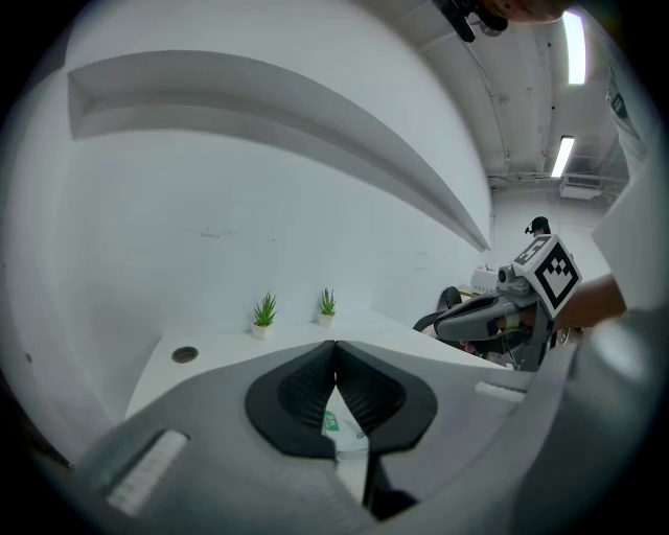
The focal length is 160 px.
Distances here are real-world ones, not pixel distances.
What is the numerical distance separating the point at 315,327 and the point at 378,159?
782mm

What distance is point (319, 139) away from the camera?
482 millimetres

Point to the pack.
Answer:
[338,424]

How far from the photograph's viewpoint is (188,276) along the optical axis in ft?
1.086

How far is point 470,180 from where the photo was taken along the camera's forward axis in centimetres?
123.1

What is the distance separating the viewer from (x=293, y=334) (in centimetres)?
46.3

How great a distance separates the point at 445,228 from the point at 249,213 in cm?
146.0

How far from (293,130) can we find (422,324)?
4.516 ft

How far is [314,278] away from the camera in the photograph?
1.793 feet

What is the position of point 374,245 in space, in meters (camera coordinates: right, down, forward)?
(0.179, -0.091, 0.699)

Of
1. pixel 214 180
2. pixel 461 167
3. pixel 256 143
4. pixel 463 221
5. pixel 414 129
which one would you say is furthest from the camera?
pixel 463 221

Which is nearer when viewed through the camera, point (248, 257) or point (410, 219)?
point (248, 257)

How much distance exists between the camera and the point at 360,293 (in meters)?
0.683

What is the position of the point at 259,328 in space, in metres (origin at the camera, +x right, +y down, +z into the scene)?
(-0.212, 0.179, 0.402)

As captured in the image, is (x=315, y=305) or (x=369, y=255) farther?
(x=369, y=255)

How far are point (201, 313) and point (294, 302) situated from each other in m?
0.288

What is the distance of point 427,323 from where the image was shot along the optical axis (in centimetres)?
106.8

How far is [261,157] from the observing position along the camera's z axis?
15.48 inches
